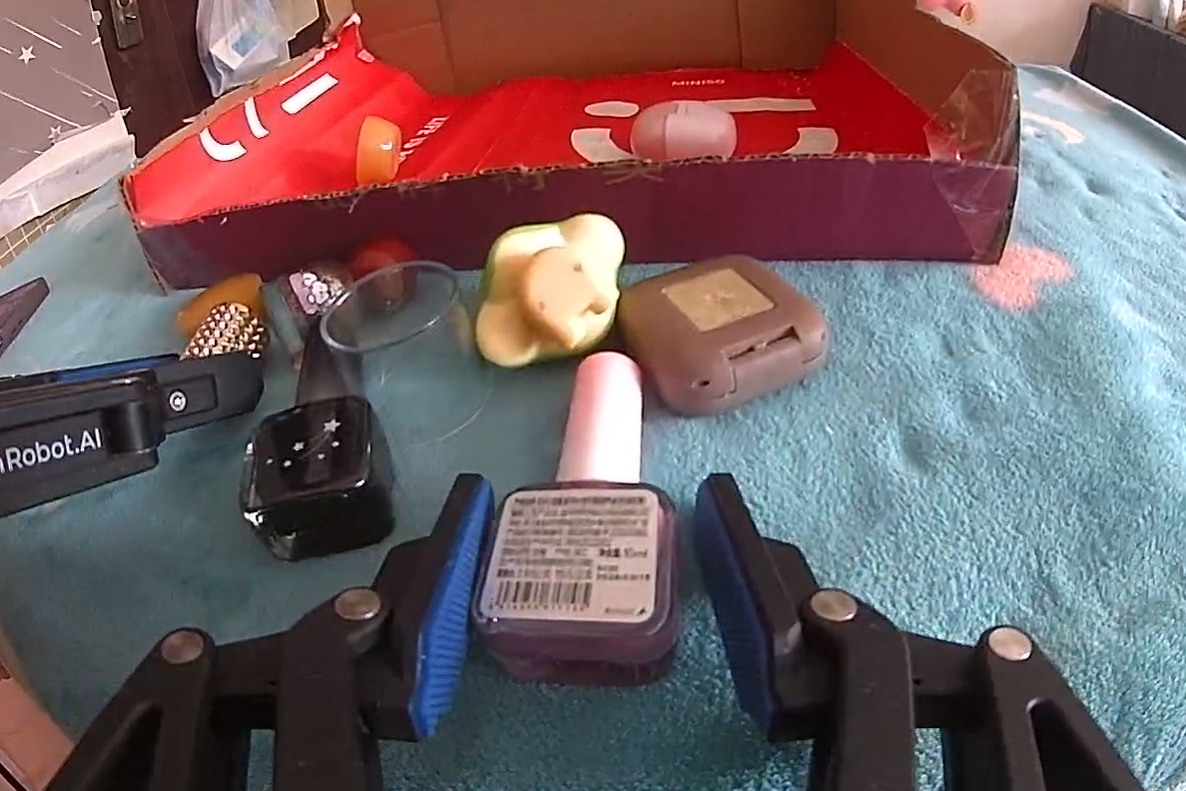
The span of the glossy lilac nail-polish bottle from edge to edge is 3 centimeters.
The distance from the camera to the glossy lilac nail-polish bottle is 9 centimeters.
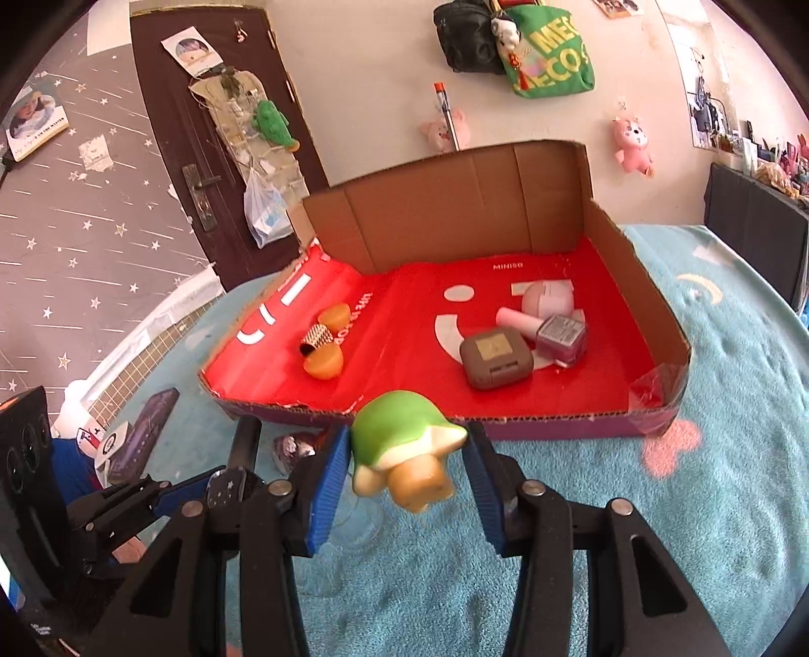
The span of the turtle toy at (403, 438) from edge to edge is 4 centimeters.
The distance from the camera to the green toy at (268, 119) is 87 centimeters.
